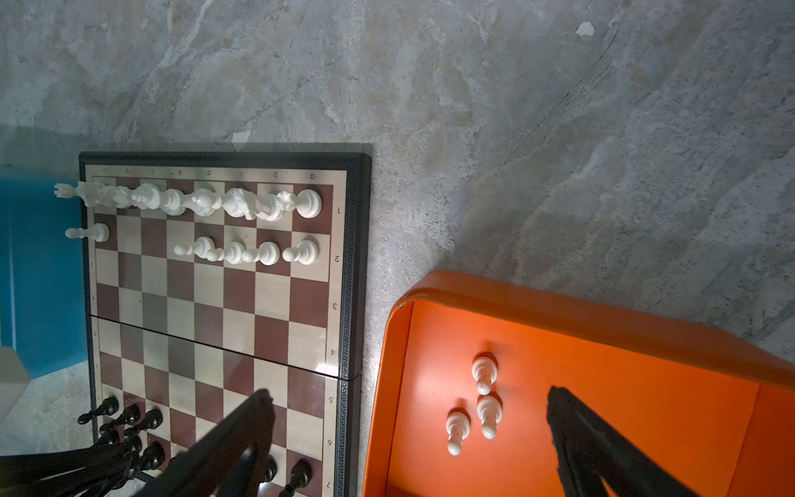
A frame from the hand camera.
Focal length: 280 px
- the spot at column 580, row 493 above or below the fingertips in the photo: Below.
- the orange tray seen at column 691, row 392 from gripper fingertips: 163 mm.
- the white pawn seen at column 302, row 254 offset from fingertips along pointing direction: 101 mm.
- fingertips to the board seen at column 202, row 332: 217 mm.
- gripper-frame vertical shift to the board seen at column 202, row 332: Down by 76 mm.
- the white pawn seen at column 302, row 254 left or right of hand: Left.
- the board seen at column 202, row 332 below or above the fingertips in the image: Above.
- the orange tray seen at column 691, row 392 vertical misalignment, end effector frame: Down by 45 mm.
